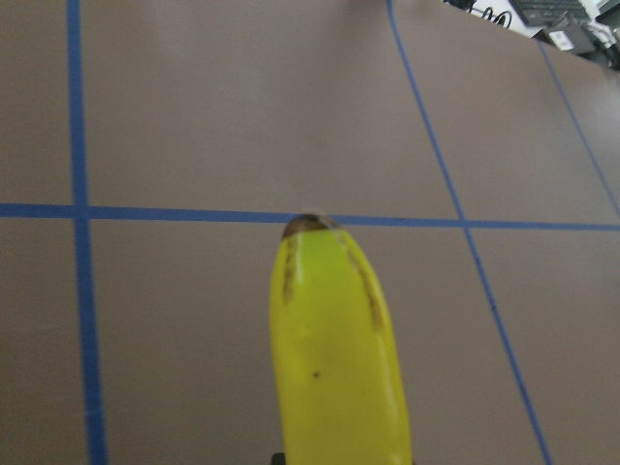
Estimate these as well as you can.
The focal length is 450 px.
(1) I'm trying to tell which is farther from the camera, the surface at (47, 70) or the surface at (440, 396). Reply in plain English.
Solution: When the surface at (47, 70) and the surface at (440, 396) are compared by camera distance, the farther is the surface at (440, 396).
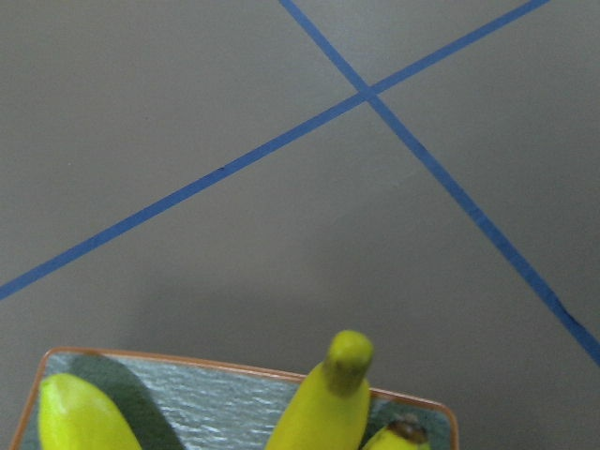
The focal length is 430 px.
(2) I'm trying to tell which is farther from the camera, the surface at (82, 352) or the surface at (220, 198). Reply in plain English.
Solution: When the surface at (82, 352) and the surface at (220, 198) are compared by camera distance, the farther is the surface at (220, 198).
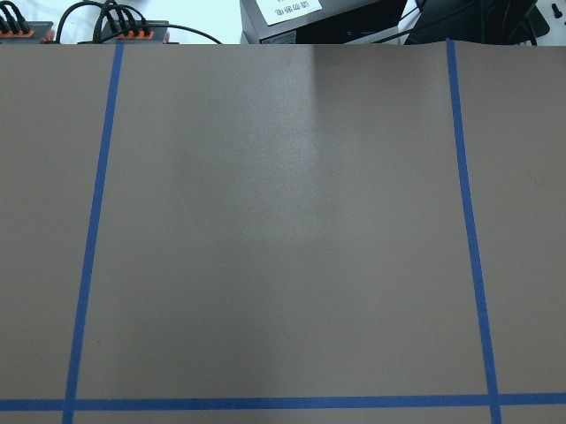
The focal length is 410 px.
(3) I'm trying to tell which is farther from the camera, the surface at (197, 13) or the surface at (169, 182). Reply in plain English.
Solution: When the surface at (197, 13) and the surface at (169, 182) are compared by camera distance, the farther is the surface at (197, 13).
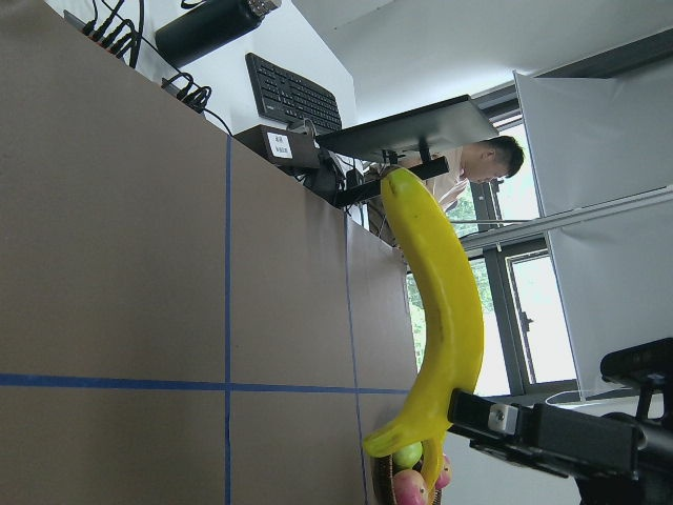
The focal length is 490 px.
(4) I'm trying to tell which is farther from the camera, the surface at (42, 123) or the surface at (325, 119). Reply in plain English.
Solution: When the surface at (42, 123) and the surface at (325, 119) are compared by camera distance, the farther is the surface at (325, 119).
